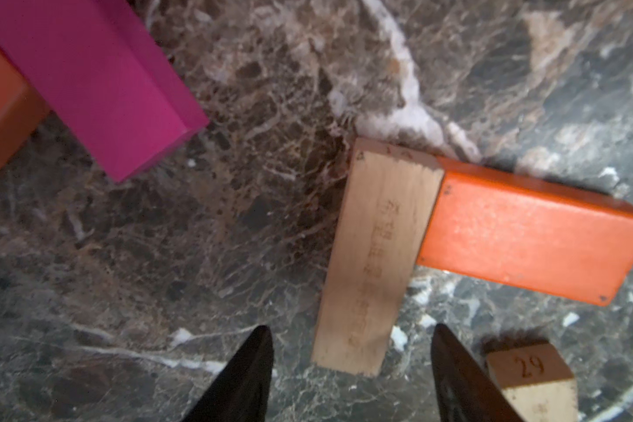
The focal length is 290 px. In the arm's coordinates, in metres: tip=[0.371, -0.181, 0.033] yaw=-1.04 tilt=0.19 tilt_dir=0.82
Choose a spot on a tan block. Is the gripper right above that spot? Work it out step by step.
Tan block: pixel (376, 255)
Going straight down, the gripper lands at: (349, 332)
Error right in the image ≈ 0.008 m
Error up in the image ≈ 0.028 m
Image right, in the arm's axes = (cos(yaw), sin(yaw)) = (cos(-1.04), sin(-1.04)) = (0.506, -0.862)
Image up, in the arm's axes = (-sin(yaw), cos(yaw)) = (0.862, 0.506)
Move = error right × image right + error up × image up = 0.008 × (0.506, -0.862) + 0.028 × (0.862, 0.506) = (0.028, 0.007) m
Goal = tip + move = (0.371, -0.181) + (0.028, 0.007) = (0.399, -0.174) m
Distance to move = √(0.028² + 0.007²) = 0.029 m
Lined up (within 0.02 m)? 0.029 ≥ 0.02, so no
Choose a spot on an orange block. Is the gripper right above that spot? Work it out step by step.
Orange block: pixel (531, 232)
Going straight down, the gripper lands at: (349, 332)
Error right in the image ≈ 0.053 m
Error up in the image ≈ 0.036 m
Image right, in the arm's axes = (cos(yaw), sin(yaw)) = (cos(-1.04), sin(-1.04)) = (0.506, -0.862)
Image up, in the arm's axes = (-sin(yaw), cos(yaw)) = (0.862, 0.506)
Move = error right × image right + error up × image up = 0.053 × (0.506, -0.862) + 0.036 × (0.862, 0.506) = (0.058, -0.027) m
Goal = tip + move = (0.371, -0.181) + (0.058, -0.027) = (0.429, -0.208) m
Distance to move = √(0.058² + (-0.027)²) = 0.064 m
Lined up (within 0.02 m)? 0.064 ≥ 0.02, so no
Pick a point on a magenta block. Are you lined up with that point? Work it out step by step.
Magenta block: pixel (69, 42)
Going straight down, the gripper lands at: (349, 332)
Error right in the image ≈ -0.070 m
Error up in the image ≈ 0.084 m
Image right, in the arm's axes = (cos(yaw), sin(yaw)) = (cos(-1.04), sin(-1.04)) = (0.506, -0.862)
Image up, in the arm's axes = (-sin(yaw), cos(yaw)) = (0.862, 0.506)
Move = error right × image right + error up × image up = -0.070 × (0.506, -0.862) + 0.084 × (0.862, 0.506) = (0.037, 0.103) m
Goal = tip + move = (0.371, -0.181) + (0.037, 0.103) = (0.408, -0.078) m
Distance to move = √(0.037² + 0.103²) = 0.109 m
Lined up (within 0.02 m)? 0.109 ≥ 0.02, so no
